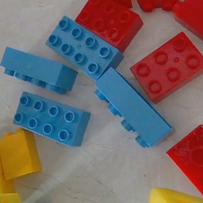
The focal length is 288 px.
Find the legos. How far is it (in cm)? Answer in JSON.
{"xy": [52, 117], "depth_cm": 24.6}
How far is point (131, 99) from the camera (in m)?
0.21
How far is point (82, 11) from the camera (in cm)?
24.7
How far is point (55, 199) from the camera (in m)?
0.26
